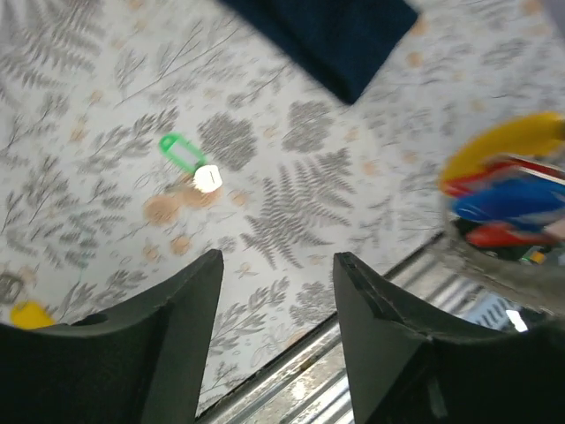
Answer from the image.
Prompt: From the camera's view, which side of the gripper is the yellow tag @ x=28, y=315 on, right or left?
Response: left

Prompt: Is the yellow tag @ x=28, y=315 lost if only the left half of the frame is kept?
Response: no

